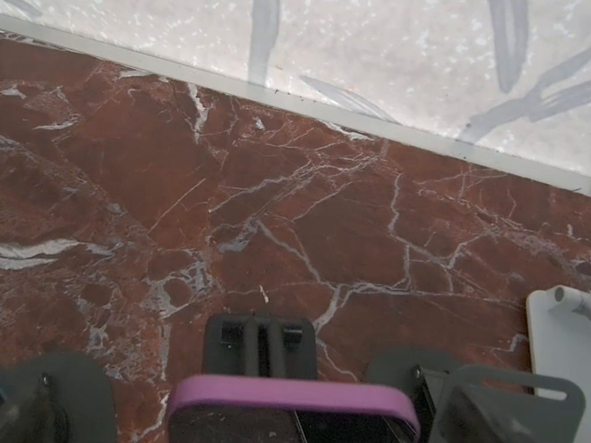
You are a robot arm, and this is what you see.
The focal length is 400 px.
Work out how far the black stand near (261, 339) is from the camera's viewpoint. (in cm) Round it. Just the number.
23
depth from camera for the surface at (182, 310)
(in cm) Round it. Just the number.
27
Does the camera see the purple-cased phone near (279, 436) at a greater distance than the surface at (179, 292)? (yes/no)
No
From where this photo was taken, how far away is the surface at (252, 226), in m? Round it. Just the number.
0.30
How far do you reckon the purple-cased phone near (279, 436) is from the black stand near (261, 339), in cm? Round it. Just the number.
12
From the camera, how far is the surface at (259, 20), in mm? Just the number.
333
